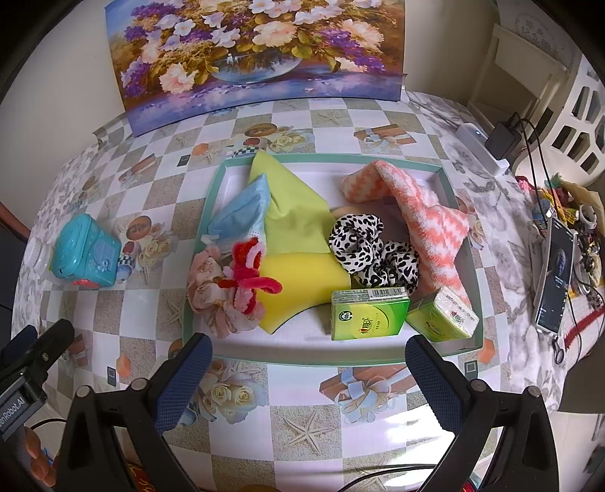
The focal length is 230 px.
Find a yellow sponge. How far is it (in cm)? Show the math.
Pixel: (302, 284)
Endpoints: (279, 254), (308, 308)
Apparent size = sqrt((308 - 279)**2 + (308 - 254)**2) = 61 px
Physical size ~ 5.4 cm
Distance = focal length * physical size / apparent size = 230 * 5.4 / 61 = 20.4 cm
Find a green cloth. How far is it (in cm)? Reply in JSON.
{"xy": [291, 204], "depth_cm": 23.8}
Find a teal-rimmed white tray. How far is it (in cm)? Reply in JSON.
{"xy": [235, 352], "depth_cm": 20.8}
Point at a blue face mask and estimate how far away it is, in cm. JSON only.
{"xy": [242, 211], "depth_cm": 20.2}
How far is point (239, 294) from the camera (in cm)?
16.4
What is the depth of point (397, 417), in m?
0.179
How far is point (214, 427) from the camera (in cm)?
18.1
